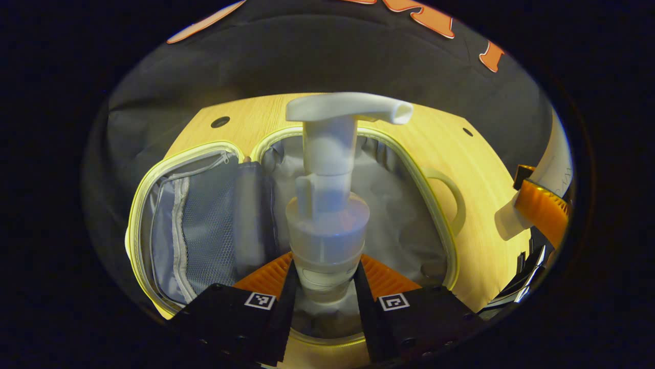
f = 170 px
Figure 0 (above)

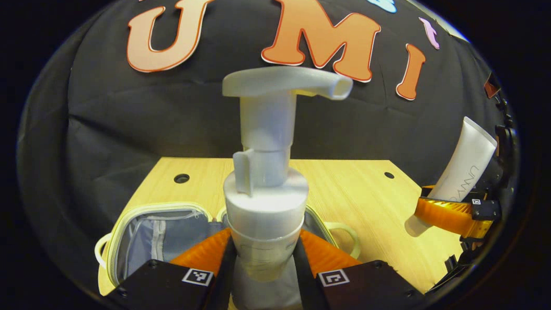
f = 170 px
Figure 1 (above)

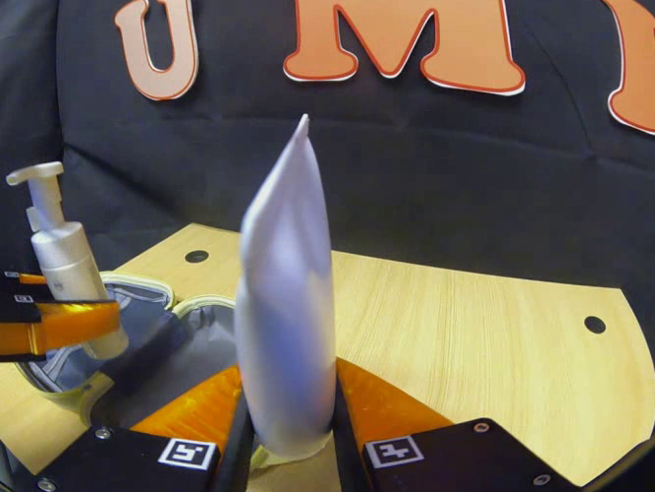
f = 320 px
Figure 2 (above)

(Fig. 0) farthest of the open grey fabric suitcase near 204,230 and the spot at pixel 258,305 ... the open grey fabric suitcase near 204,230
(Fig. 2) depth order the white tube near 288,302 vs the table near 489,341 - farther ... the table
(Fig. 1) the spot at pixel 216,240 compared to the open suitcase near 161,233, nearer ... the spot at pixel 216,240
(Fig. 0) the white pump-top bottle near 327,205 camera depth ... 8.3cm
